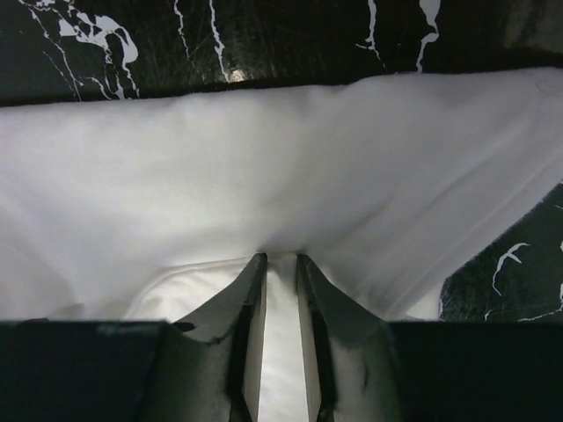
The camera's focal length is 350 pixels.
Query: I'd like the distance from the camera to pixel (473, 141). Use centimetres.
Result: 8.9 cm
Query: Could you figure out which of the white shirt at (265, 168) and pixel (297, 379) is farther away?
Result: pixel (297, 379)
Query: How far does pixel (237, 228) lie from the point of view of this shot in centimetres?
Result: 14.4 cm
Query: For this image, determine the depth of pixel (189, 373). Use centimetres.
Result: 4.1 cm
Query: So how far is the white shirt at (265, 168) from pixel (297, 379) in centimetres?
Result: 13.7 cm
